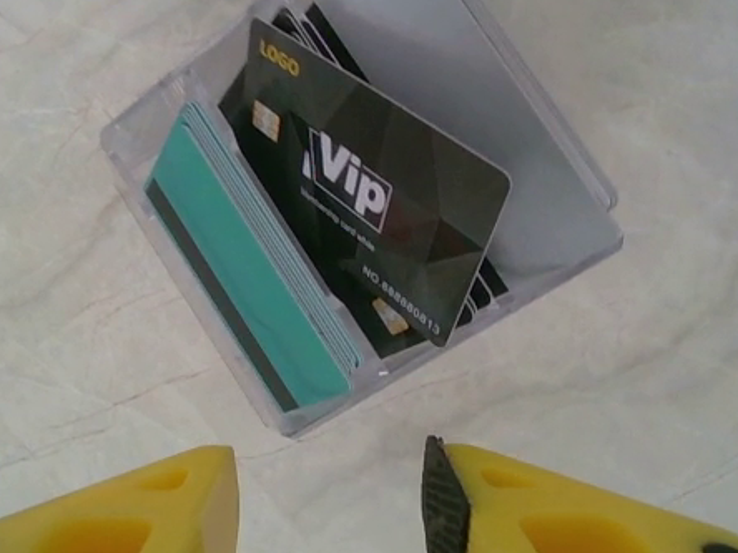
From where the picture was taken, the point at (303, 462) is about 228 mm away.
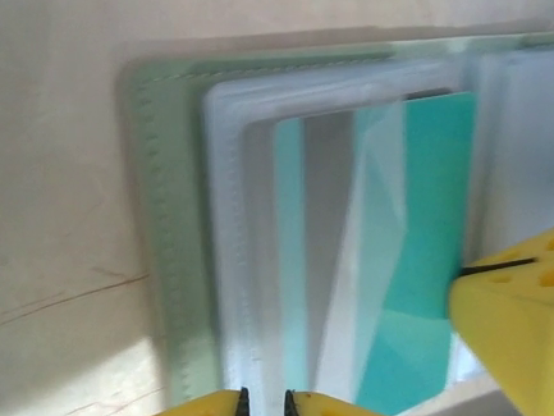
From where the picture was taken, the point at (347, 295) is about 118 mm away.
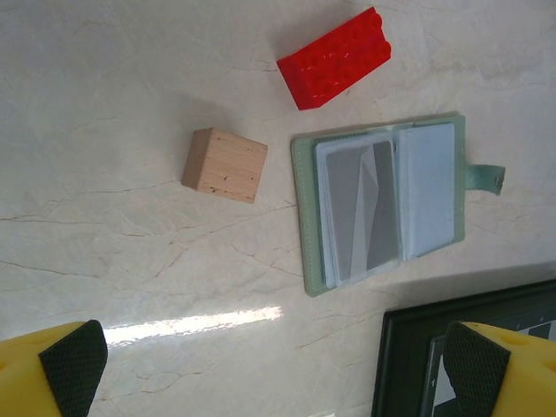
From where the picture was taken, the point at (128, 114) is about 164 mm away.
